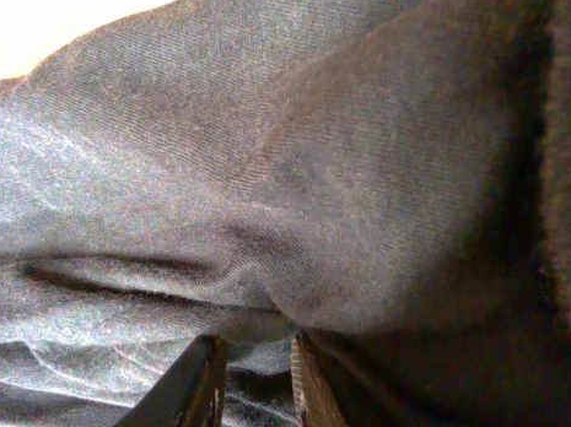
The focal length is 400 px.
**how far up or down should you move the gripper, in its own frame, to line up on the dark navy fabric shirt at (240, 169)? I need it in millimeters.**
43 millimeters up.

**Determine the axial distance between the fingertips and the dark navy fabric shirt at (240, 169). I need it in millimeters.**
7 millimeters.

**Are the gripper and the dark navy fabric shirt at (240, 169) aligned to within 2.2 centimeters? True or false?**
False.

